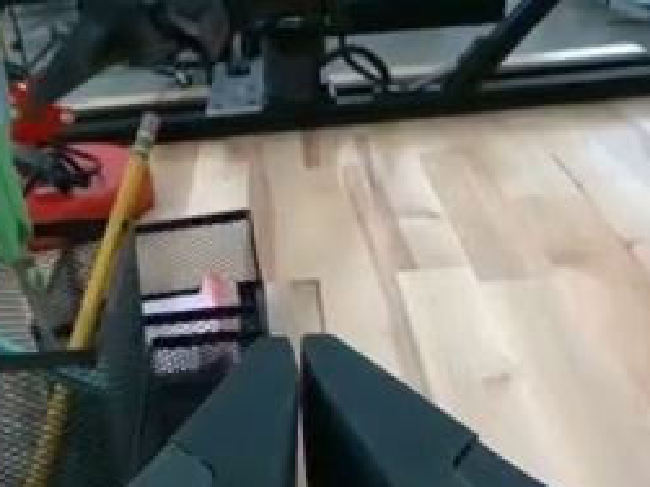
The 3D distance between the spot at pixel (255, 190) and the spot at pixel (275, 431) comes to 53.0 cm.
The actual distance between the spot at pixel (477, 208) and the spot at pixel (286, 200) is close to 12.8 cm.
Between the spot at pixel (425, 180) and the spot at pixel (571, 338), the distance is 20.4 cm.
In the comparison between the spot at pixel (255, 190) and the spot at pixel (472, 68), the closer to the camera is the spot at pixel (255, 190).
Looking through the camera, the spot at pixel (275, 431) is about 7.7 cm away.
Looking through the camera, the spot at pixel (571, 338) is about 42.4 cm away.
